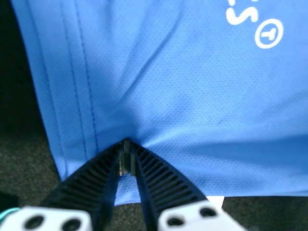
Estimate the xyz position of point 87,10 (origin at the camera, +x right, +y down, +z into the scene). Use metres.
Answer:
(-0.032, -0.054, 0.116)

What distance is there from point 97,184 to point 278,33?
128 millimetres

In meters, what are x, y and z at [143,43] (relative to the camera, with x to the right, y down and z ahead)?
(-0.003, -0.039, 0.124)

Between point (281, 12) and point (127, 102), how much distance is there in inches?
4.01

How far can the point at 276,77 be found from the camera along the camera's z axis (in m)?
0.14

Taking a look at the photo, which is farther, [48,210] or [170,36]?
[170,36]

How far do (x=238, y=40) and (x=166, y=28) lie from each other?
4.3 centimetres

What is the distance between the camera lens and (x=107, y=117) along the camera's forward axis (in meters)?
0.13

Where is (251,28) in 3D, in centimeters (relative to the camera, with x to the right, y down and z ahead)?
(5.9, -4.8, 12.6)

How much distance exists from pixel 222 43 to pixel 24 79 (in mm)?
118

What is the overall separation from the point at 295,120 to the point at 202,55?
76 mm

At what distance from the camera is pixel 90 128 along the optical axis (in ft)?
0.44

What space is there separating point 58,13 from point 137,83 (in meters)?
0.06

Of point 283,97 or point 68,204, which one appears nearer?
point 68,204

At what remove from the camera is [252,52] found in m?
0.13

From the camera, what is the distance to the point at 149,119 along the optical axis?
0.14 metres

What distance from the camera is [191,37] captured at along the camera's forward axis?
125 millimetres

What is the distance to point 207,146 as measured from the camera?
14.4 cm

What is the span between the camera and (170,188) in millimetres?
91

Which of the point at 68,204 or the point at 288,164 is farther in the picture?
the point at 288,164

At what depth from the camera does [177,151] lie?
5.59 inches
